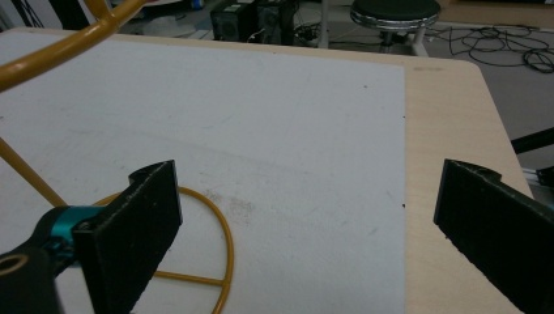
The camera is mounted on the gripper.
Prompt: Not the pixel distance, the real one: how far is pixel (114, 138) from pixel (261, 63)? (in millimeters) A rough figure will do.
Response: 231 mm

Prompt: Not the pixel distance, the real one: how far is pixel (350, 266) from pixel (379, 66)? (in millimeters) A rough figure will do.
Response: 310 mm

Prompt: Not the pixel distance, the real one: how far is pixel (161, 206) from pixel (216, 199)? (in millimeters) A rough figure will do.
Response: 178 mm

Prompt: Looking at this photo, is pixel (379, 66) farther from the camera than pixel (114, 138)?
Response: Yes

Prompt: What's the distance to pixel (161, 206) from the camera position? (in millimeters) A rough figure will do.
Response: 78 mm

Prompt: is the camera less than 500 mm away from pixel (216, 199)
Response: Yes

